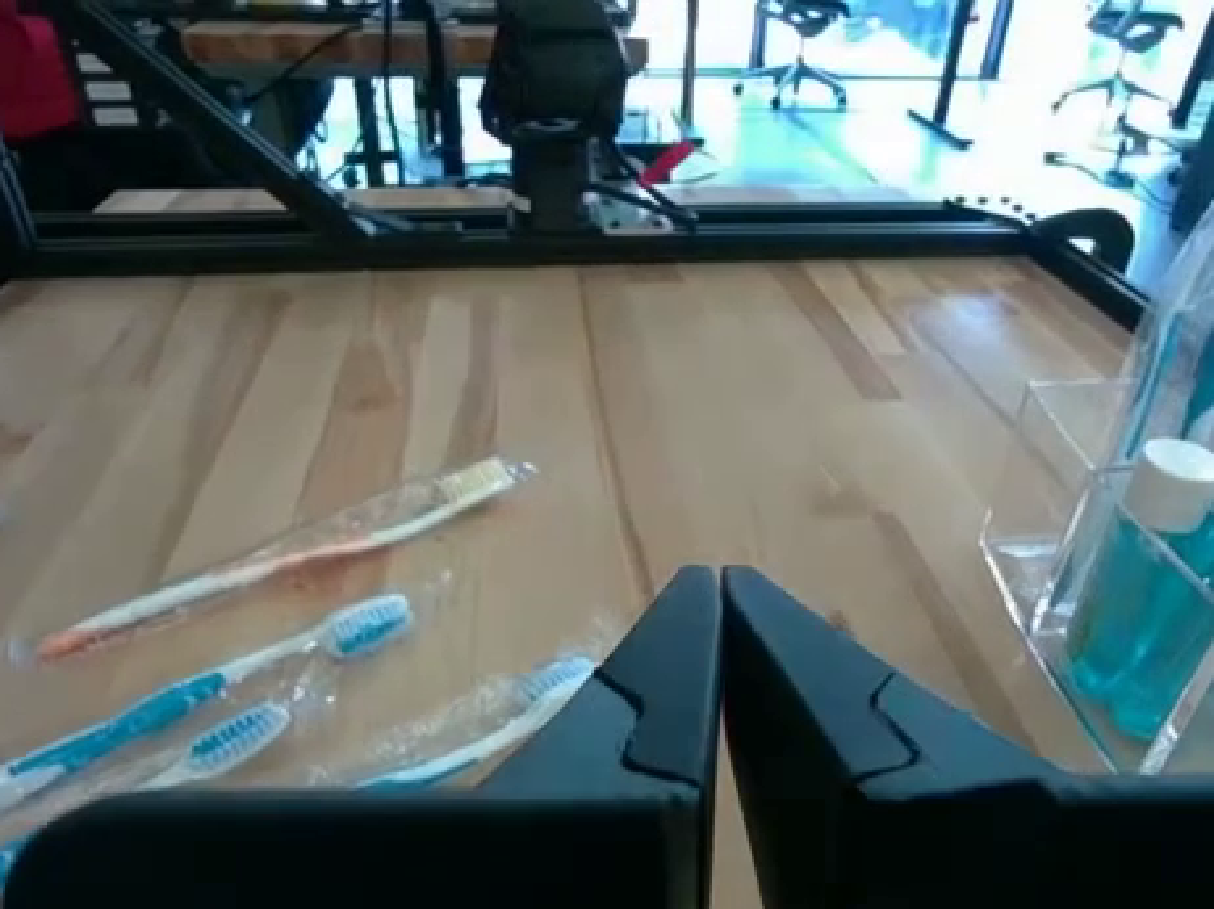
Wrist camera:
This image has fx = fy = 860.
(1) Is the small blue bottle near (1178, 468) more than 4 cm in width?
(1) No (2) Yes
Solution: (1)
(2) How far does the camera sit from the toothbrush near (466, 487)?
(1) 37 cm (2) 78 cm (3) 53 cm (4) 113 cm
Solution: (1)
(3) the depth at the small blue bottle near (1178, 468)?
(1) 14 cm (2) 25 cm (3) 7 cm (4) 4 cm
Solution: (2)
